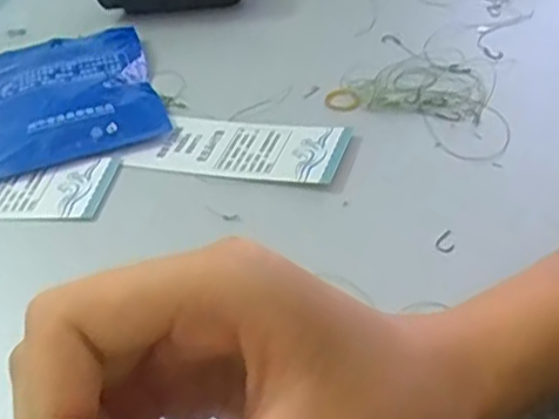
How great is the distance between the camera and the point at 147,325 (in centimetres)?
15.3

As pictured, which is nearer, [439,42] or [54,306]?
[54,306]

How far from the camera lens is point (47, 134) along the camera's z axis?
1.231ft

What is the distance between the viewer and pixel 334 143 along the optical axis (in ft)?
1.152

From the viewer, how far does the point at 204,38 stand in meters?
0.504

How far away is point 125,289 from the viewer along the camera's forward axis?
0.152 meters

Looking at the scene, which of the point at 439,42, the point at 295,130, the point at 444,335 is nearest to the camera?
the point at 444,335

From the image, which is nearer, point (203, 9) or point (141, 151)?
point (141, 151)

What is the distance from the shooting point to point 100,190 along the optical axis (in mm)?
345

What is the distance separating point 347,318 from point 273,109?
233mm

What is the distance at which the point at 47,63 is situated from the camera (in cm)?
42.9

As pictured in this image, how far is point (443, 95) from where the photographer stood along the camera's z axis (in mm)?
381

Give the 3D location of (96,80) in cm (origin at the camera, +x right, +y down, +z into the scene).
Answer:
(-10.3, -7.3, 40.9)

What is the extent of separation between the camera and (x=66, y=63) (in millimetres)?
426

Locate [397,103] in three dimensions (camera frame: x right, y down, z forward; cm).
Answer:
(6.4, -5.7, 38.6)

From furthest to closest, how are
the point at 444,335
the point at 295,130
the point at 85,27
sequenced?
1. the point at 85,27
2. the point at 295,130
3. the point at 444,335

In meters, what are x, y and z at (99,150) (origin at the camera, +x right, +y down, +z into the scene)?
(-0.092, -0.030, 0.370)

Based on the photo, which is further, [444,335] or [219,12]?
[219,12]

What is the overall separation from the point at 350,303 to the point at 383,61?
0.974 feet

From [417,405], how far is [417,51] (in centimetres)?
29.5

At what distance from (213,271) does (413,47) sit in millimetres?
304

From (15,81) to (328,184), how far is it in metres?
0.204

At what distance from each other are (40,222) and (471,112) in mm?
218
